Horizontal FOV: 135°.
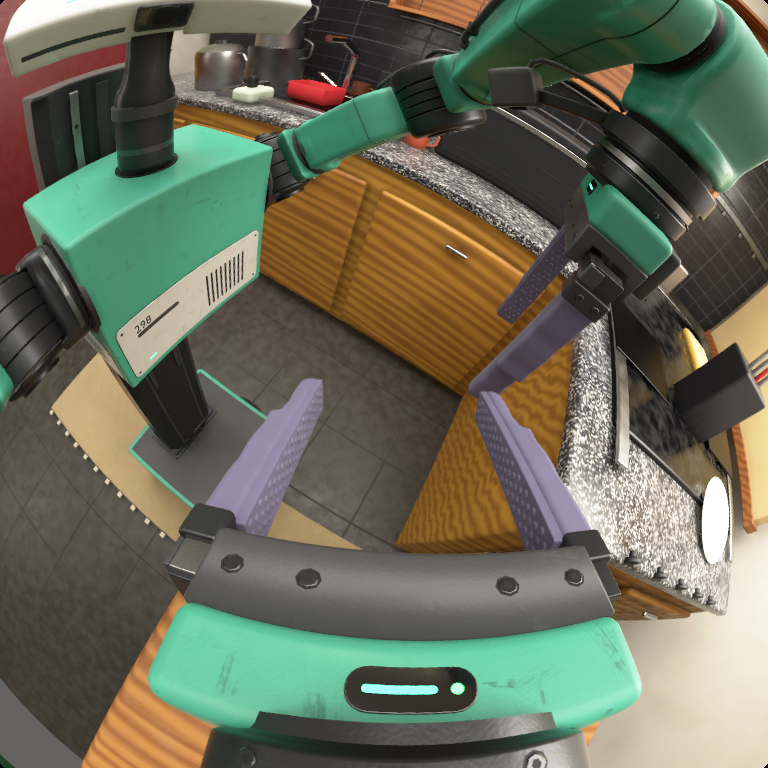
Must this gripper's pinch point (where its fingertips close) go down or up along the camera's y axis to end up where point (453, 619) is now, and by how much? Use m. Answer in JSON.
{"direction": "down", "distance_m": 0.031}

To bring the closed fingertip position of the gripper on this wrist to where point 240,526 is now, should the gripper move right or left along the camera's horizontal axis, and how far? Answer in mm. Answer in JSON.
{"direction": "left", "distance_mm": 46}

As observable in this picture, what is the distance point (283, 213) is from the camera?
1.169 metres

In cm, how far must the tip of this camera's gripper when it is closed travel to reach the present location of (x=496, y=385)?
6.5

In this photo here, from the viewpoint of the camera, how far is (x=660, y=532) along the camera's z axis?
474mm

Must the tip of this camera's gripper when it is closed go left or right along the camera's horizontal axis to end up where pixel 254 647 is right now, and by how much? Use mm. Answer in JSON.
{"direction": "left", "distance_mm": 28}

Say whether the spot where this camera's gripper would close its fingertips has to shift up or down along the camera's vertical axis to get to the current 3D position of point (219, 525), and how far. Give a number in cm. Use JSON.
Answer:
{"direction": "down", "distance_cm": 2.6}

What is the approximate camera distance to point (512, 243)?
89.6cm

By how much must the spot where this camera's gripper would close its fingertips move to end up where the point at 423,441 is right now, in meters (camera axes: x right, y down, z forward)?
(0.169, 0.250, 1.272)

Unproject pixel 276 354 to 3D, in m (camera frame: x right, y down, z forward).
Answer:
(-0.490, -0.134, 1.425)

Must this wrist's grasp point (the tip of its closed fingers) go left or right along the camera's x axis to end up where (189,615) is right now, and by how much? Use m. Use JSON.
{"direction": "left", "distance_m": 0.041}

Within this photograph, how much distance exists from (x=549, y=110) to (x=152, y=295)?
5.625ft

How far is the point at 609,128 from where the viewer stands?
88 mm

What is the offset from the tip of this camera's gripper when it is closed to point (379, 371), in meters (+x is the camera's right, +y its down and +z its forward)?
(-0.030, -0.068, 1.379)

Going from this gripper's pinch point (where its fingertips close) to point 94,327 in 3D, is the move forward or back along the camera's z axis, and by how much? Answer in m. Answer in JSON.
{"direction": "forward", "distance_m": 0.049}

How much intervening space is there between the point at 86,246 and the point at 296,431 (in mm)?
230

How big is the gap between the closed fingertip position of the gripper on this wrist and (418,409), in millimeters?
1356

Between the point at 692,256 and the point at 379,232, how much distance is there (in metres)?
1.651

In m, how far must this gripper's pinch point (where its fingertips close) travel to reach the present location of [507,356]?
0.063

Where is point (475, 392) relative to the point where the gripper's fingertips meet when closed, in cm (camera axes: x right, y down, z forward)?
(5.1, -0.3, 3.7)
